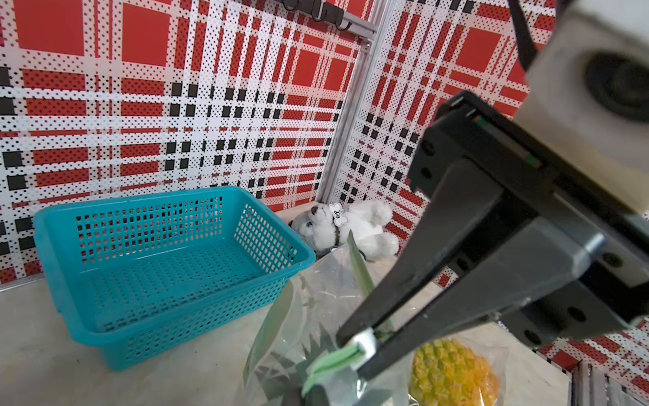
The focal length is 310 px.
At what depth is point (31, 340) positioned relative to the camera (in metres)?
0.367

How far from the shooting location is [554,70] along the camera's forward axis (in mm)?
72

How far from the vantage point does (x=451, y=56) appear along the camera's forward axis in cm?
77.6

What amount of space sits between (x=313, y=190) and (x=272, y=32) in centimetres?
46.8

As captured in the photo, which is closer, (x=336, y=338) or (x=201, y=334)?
(x=336, y=338)

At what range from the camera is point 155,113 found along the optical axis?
522mm

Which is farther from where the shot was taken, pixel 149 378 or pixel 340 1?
pixel 340 1

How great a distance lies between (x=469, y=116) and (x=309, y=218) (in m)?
0.566

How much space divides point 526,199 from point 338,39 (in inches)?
29.69

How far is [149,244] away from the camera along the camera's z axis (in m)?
0.552

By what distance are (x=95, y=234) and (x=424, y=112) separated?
0.754m

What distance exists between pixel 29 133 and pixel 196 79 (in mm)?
255

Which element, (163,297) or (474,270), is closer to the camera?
(474,270)

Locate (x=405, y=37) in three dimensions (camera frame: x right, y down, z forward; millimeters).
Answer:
(197, -383, 827)

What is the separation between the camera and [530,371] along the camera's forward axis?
0.626 m

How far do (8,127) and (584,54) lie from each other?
22.00 inches

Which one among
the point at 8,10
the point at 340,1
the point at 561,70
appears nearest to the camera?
the point at 561,70

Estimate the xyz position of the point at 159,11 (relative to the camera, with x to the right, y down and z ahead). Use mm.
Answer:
(-241, -259, 457)

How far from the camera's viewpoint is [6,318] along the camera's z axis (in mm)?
379

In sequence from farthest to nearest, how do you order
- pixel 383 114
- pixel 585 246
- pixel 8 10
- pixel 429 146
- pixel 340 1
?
pixel 383 114, pixel 340 1, pixel 8 10, pixel 429 146, pixel 585 246

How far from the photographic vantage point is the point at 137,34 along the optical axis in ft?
1.474

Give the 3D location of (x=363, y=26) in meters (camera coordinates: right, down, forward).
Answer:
(0.089, -0.385, 0.773)

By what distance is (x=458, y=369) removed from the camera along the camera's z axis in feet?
1.402
